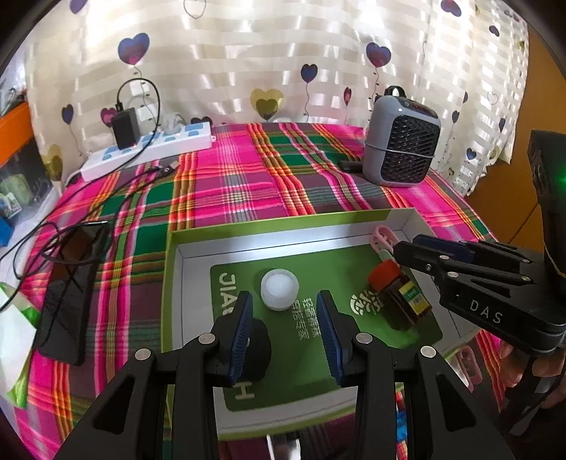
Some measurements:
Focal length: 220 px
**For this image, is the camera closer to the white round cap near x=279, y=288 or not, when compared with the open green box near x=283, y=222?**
Yes

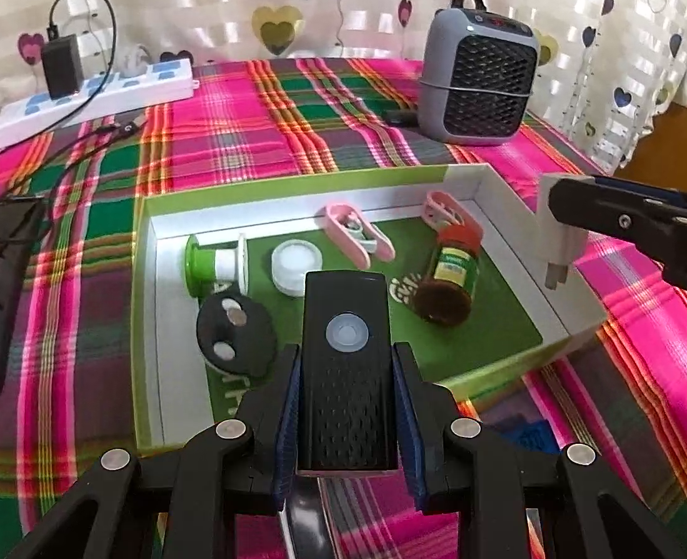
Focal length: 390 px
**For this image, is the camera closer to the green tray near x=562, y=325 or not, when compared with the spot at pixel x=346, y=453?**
No

